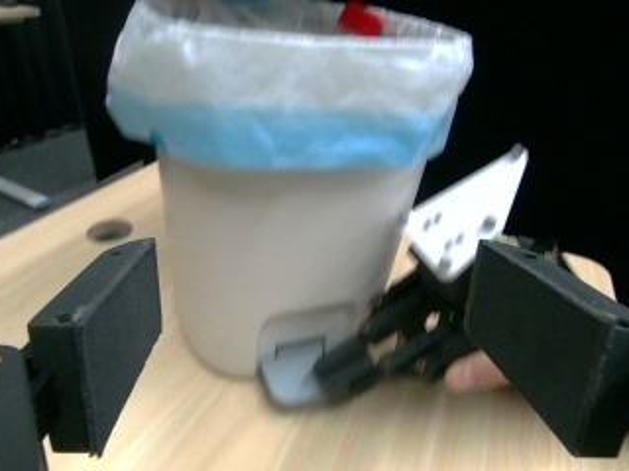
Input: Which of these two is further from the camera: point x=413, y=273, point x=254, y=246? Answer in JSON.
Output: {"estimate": "point x=413, y=273"}
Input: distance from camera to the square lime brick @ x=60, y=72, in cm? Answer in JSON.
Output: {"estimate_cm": null}
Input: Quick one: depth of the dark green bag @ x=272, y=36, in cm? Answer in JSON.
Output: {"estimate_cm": null}
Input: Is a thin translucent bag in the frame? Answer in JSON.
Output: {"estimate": true}
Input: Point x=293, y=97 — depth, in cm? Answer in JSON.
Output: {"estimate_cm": 19.4}
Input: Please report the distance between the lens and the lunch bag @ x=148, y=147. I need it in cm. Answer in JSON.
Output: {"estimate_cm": null}
